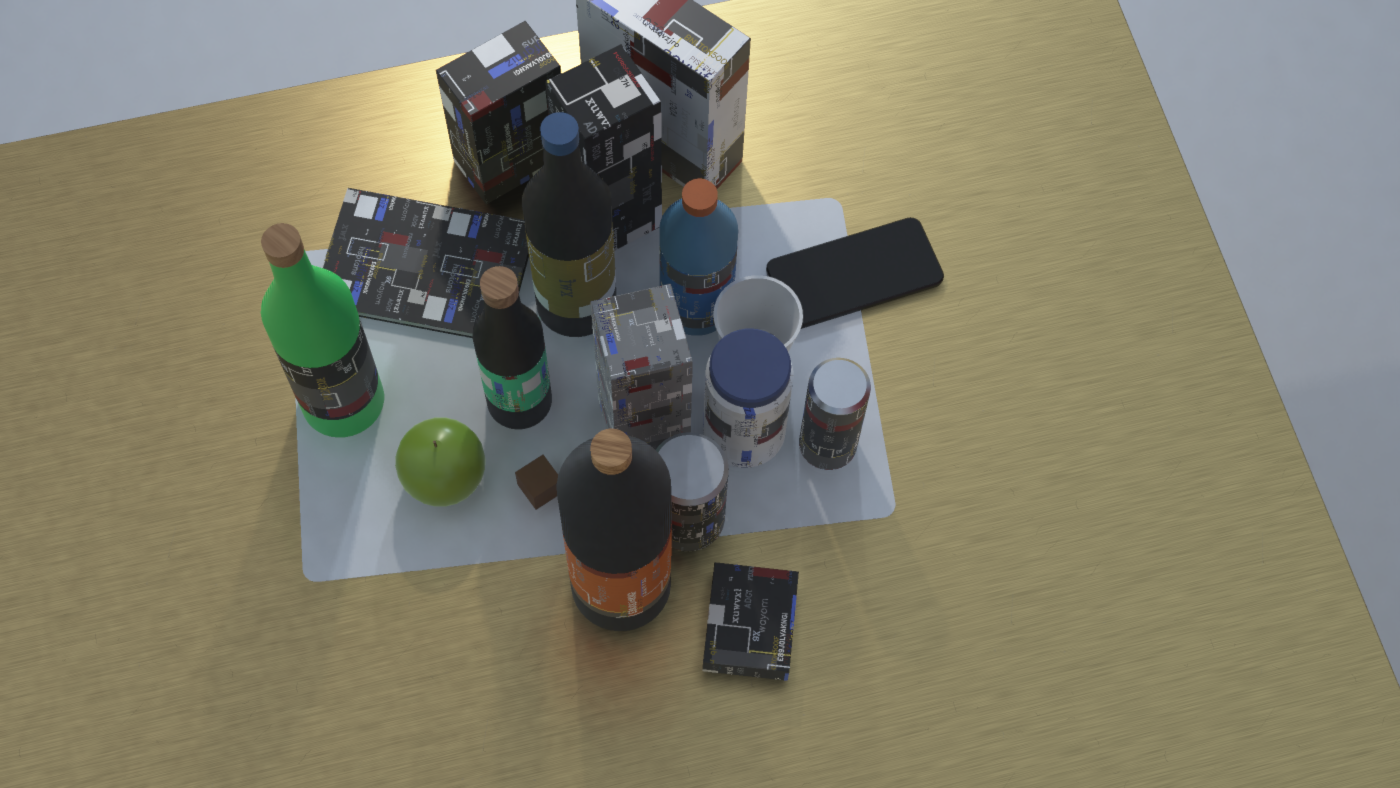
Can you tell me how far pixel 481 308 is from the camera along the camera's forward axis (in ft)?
5.723

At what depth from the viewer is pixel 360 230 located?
1776 mm

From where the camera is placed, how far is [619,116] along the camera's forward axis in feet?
5.214

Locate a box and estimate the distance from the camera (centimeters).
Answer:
[498,109], 167.9 centimeters

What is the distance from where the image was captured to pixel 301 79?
2.673 meters

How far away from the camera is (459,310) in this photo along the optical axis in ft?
5.719

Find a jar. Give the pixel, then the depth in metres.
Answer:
(748, 396), 1.564 metres

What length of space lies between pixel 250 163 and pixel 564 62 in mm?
324

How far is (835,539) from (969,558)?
120 millimetres

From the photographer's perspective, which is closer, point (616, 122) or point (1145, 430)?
point (616, 122)

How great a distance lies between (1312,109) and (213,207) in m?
1.621

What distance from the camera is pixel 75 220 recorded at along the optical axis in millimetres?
1790

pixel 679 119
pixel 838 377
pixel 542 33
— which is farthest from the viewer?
pixel 542 33

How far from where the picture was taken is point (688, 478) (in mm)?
1559

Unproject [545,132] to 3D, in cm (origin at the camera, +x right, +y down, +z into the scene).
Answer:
(-12.2, -20.7, 148.5)

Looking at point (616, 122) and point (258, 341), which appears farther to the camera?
point (258, 341)

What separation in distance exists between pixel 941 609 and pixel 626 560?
33.0cm

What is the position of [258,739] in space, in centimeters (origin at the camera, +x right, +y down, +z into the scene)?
(-37.4, 29.3, 158.8)

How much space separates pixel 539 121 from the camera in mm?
1739
